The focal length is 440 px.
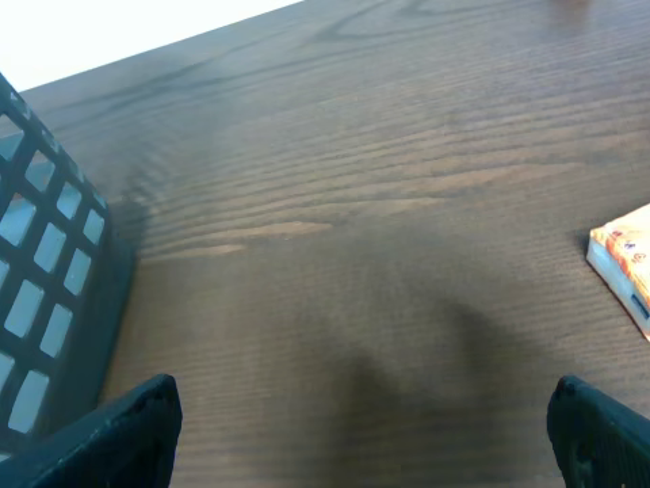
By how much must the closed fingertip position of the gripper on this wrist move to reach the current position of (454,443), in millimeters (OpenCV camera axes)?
(51, 55, 96)

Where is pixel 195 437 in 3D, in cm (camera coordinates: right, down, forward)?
(-6.7, 10.1, 23.4)

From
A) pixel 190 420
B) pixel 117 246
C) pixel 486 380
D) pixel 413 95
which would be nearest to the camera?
pixel 486 380

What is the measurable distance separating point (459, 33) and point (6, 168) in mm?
343

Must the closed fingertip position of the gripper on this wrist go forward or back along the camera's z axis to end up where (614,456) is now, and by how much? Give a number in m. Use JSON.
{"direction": "back", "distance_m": 0.027}

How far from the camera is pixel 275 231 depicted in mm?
303

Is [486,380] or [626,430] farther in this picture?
[486,380]

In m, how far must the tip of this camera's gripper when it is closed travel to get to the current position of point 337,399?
0.134

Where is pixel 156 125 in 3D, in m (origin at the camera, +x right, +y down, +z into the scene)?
(-0.161, -0.114, 0.435)

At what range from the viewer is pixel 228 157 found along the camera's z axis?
0.369 meters

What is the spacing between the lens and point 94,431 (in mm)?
74

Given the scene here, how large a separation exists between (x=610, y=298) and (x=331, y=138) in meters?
0.221

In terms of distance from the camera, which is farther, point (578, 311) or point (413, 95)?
point (413, 95)

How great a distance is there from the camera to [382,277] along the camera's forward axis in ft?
0.834

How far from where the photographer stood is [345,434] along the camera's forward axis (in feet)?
0.689

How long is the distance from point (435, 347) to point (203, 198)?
0.215 metres

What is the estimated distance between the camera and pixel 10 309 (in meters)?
0.207

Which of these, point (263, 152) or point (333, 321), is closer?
point (333, 321)

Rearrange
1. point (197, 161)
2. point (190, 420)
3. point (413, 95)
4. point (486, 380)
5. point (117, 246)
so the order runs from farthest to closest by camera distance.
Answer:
1. point (197, 161)
2. point (413, 95)
3. point (117, 246)
4. point (190, 420)
5. point (486, 380)

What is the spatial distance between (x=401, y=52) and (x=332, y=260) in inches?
8.67

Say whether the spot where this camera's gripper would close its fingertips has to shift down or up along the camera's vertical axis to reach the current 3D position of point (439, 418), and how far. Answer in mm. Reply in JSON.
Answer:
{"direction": "down", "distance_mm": 47}

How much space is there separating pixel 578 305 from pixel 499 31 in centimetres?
25.9

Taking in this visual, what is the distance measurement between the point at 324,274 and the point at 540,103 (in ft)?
0.631

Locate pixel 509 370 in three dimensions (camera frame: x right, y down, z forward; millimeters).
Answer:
(87, 60, 201)

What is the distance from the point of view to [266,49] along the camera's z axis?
0.461 meters

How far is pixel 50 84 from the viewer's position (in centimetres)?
57.6

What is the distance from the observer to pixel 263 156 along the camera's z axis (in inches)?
13.99
